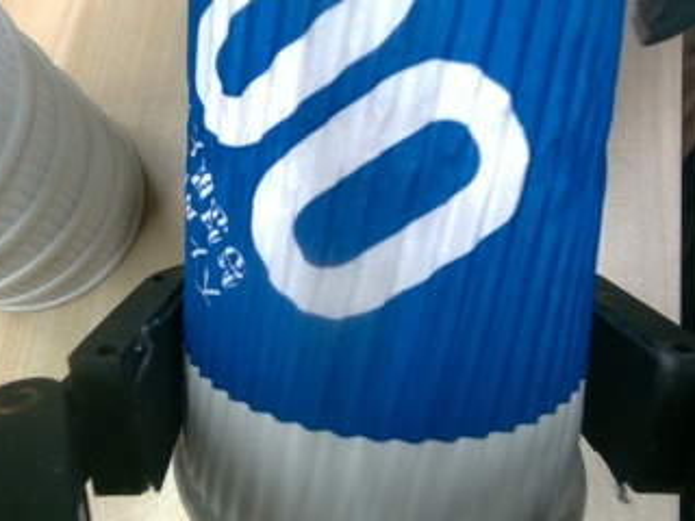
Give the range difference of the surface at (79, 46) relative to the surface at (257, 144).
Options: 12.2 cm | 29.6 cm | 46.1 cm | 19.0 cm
12.2 cm

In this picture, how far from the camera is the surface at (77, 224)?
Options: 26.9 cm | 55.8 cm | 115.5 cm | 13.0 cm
13.0 cm

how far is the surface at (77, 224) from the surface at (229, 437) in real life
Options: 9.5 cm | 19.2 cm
9.5 cm

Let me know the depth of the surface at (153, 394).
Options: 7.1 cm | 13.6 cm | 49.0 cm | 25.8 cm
7.1 cm

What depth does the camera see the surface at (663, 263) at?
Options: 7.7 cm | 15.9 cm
15.9 cm

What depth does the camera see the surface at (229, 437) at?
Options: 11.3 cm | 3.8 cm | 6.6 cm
6.6 cm

